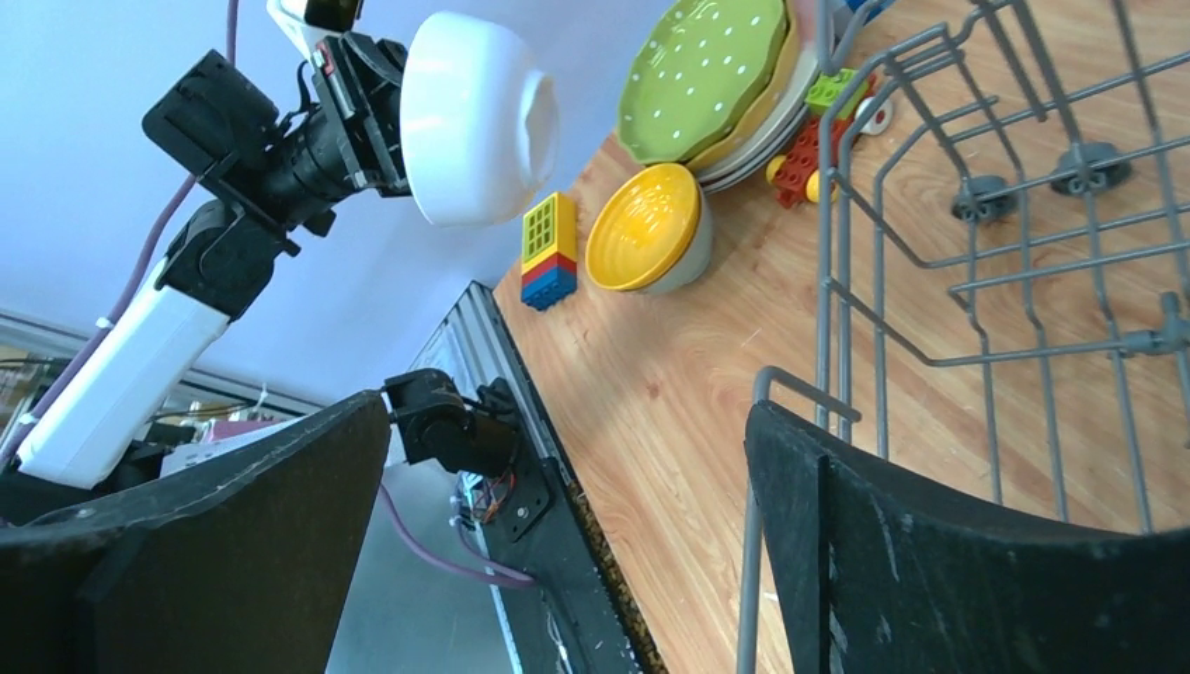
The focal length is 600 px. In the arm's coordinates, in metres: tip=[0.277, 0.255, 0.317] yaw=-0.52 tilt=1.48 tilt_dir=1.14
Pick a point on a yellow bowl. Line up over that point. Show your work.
Yellow bowl: at (642, 230)
Where the gripper would land: (952, 575)
Error right in the image: about -0.162 m
Error up in the image: about 0.317 m
Image right, in the arm's axes = (cos(yaw), sin(yaw)) = (cos(-0.52), sin(-0.52)) = (0.868, -0.497)
Image up, in the arm's axes = (-sin(yaw), cos(yaw)) = (0.497, 0.868)
Move = error right * image right + error up * image up = -0.162 * (0.868, -0.497) + 0.317 * (0.497, 0.868) = (0.017, 0.356) m
Target = tip + move = (0.277, 0.255) + (0.017, 0.356) = (0.294, 0.611) m
Length of the move = sqrt(0.017^2 + 0.356^2) = 0.356 m
Lined up to begin with (within 0.02 m)? 0.356 >= 0.02, so no
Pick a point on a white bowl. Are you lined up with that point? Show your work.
White bowl: at (477, 91)
Where the gripper would land: (952, 575)
Error right in the image: about -0.058 m
Error up in the image: about 0.174 m
Image right, in the arm's axes = (cos(yaw), sin(yaw)) = (cos(-0.52), sin(-0.52)) = (0.868, -0.497)
Image up, in the arm's axes = (-sin(yaw), cos(yaw)) = (0.497, 0.868)
Move = error right * image right + error up * image up = -0.058 * (0.868, -0.497) + 0.174 * (0.497, 0.868) = (0.036, 0.180) m
Target = tip + move = (0.277, 0.255) + (0.036, 0.180) = (0.313, 0.435) m
Length of the move = sqrt(0.036^2 + 0.180^2) = 0.184 m
Lined up (within 0.02 m)? 0.184 >= 0.02, so no
